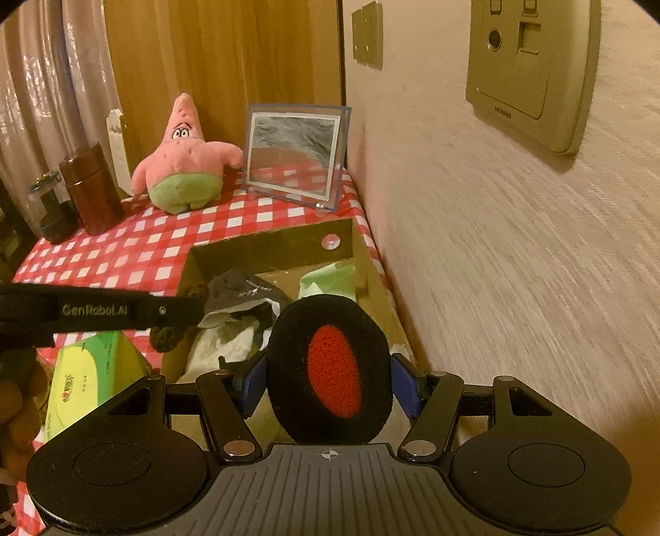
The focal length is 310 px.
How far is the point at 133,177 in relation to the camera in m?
0.518

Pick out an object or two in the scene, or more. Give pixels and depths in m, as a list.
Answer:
- green tissue pack [87, 379]: 0.205 m
- brown canister [89, 190]: 0.489 m

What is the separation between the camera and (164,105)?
1.724 feet

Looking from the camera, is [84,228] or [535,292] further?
[84,228]

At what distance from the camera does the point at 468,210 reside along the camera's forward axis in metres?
0.175

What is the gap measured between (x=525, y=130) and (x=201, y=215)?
1.826 feet

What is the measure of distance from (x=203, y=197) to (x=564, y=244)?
1.919 feet

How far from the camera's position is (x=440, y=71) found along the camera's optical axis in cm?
16.5

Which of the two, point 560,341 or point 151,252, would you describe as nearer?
point 560,341

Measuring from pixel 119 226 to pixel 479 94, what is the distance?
70.4 cm

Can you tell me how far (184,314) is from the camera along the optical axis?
171mm

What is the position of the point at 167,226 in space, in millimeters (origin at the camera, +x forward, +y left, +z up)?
(531, 314, 112)

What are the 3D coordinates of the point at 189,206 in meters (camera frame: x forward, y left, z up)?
(0.558, 0.282, 0.155)

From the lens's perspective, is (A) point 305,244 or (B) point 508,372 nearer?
(B) point 508,372

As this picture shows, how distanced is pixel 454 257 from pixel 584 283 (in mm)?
121

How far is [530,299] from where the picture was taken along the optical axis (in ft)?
0.401

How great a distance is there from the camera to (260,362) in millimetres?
135

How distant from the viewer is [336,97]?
577 millimetres
